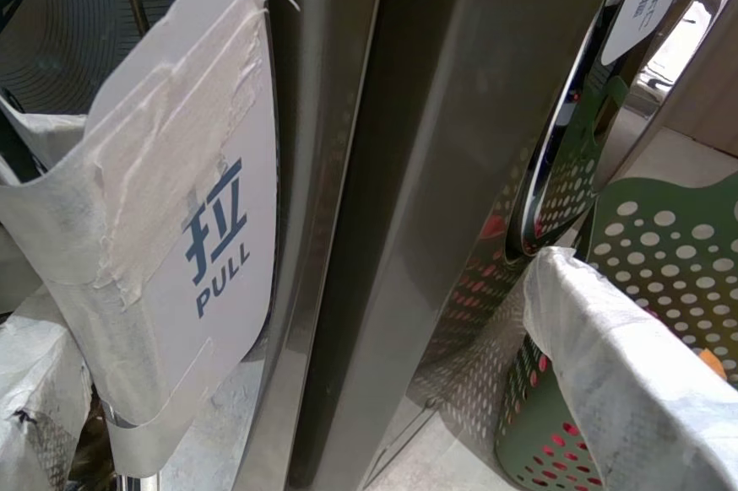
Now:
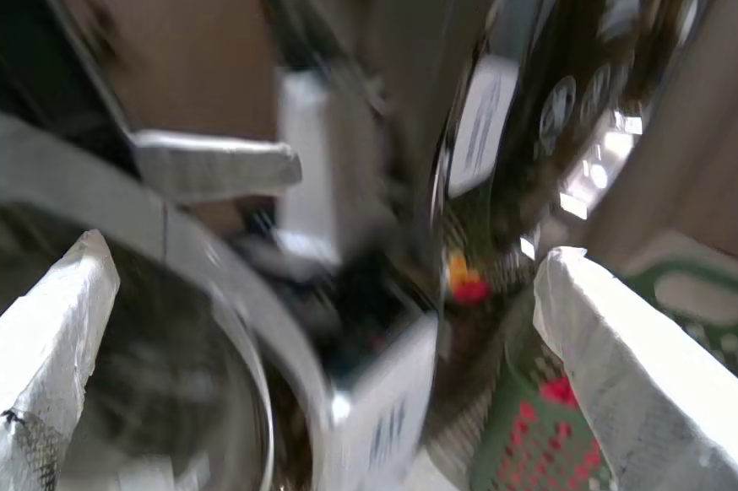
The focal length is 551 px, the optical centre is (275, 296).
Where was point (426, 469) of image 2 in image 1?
[442, 438]
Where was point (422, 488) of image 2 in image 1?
[439, 464]
